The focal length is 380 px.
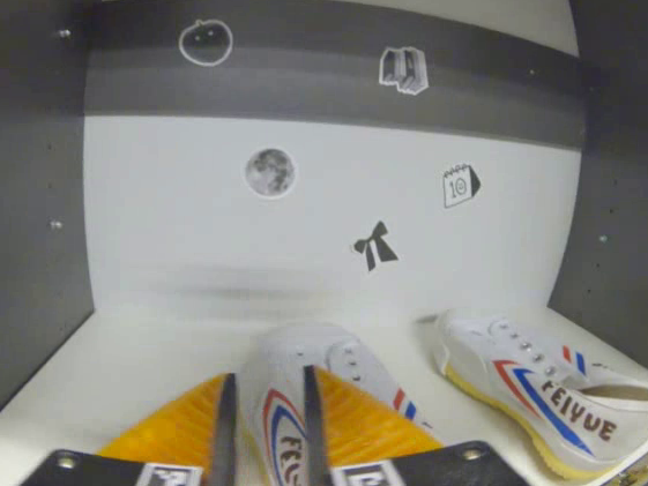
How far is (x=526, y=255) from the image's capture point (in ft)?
1.324

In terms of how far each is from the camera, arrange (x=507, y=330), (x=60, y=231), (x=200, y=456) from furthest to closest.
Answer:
(x=507, y=330) → (x=60, y=231) → (x=200, y=456)

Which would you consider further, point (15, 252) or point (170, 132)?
point (170, 132)

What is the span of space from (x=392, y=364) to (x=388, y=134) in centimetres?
23.0

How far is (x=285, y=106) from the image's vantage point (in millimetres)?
276

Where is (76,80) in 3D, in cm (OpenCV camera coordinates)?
(-18.7, -13.8, 21.1)

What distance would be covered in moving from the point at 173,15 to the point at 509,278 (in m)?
0.467

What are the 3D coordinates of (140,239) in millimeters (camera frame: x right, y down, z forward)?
(-155, 0, 288)

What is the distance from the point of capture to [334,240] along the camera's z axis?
331 mm

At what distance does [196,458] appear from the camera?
9.1cm

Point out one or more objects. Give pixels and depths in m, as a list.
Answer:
- pale shelf [106, 361]: 0.234 m
- white shoe [285, 436]: 0.168 m

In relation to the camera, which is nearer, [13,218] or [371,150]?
[13,218]

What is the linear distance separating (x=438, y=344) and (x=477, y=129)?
0.755 feet

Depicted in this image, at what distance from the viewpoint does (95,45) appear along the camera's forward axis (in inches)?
8.39

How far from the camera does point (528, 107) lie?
33.2cm

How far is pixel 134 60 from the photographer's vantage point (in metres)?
0.229

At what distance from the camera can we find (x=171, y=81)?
0.245 metres

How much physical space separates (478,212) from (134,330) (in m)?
0.352
